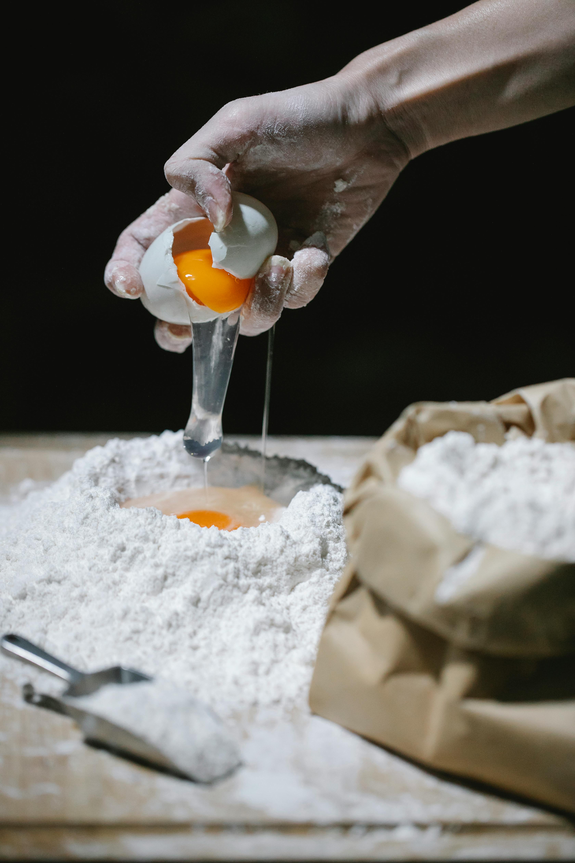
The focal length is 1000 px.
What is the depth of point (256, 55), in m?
0.583
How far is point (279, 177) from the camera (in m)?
0.446
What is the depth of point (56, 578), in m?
0.364
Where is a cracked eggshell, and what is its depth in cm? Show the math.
Position in the image: (166, 274)
Edges: (170, 323), (178, 222)
Size in the image = √((178 − 170)² + (323 − 222)²) = 101 px
Actual size ≈ 4.2 cm
Depth = focal length × actual size ÷ size in the image = 1000 × 4.2 ÷ 101 = 41.6 cm
